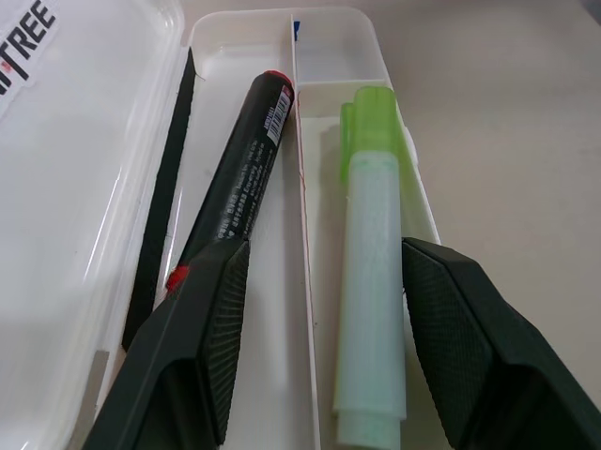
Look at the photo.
[request] Check whether the distance from the camera to the red marker at 247,165 exceeds 60 mm. Reply YES or NO.
[reply] YES
[request] The red marker at 247,165 to the point at 183,136, how far?
[reply] 39 mm
[request] How far is the point at 475,286 away from the point at 35,305?
[reply] 96 mm
